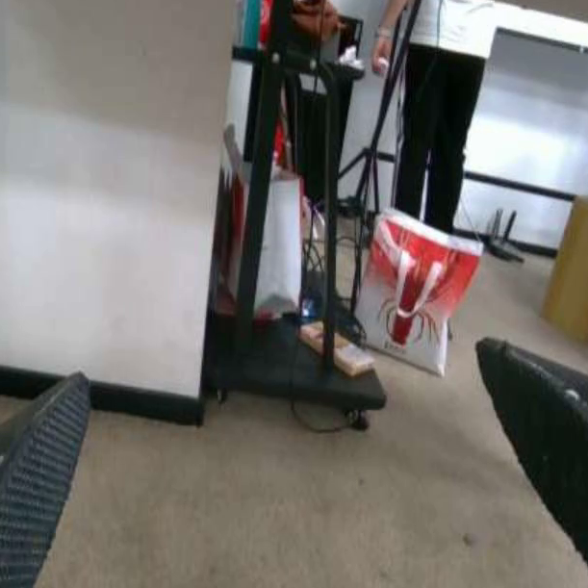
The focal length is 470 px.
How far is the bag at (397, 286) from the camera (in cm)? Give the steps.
Physical size ≈ 26.0 cm
Opposite edges: (364, 276), (457, 305)
Apparent size = √((457 - 364)² + (305 - 276)²) = 97 px
Depth = focal length · physical size / apparent size = 470 · 26.0 / 97 = 126.0 cm
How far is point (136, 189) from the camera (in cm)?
81.2
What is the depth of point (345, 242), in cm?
223.9
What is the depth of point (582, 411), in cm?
8.3
